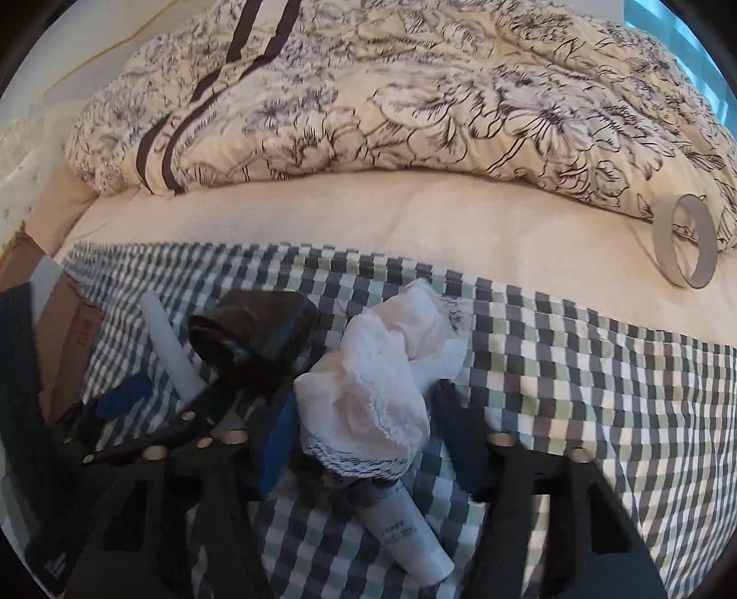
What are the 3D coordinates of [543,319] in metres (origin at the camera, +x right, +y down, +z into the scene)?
(0.098, 0.005, 0.138)

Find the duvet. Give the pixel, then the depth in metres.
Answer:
[414, 92], 0.190 metres

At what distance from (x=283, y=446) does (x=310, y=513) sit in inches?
2.48

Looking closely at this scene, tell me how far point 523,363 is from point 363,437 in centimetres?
9.1

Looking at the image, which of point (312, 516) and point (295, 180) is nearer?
point (312, 516)

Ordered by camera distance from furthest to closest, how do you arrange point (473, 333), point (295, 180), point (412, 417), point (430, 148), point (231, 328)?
point (295, 180), point (430, 148), point (473, 333), point (231, 328), point (412, 417)

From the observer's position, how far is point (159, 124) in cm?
31.2

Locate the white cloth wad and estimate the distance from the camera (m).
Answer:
(382, 368), 0.100 m

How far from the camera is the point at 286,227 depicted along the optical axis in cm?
22.5

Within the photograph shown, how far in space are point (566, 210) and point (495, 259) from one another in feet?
0.336

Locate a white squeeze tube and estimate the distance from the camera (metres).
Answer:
[406, 534], 0.094 metres

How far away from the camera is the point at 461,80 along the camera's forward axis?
18.4 cm

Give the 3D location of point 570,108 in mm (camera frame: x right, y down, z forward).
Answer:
(185, -184, 160)

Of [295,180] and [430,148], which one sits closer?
[430,148]

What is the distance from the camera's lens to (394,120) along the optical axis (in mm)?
196

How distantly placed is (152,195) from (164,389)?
385mm

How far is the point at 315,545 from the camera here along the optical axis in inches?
4.06

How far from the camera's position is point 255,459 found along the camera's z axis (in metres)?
0.067

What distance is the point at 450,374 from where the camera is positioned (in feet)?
0.392

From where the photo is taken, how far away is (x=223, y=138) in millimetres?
249
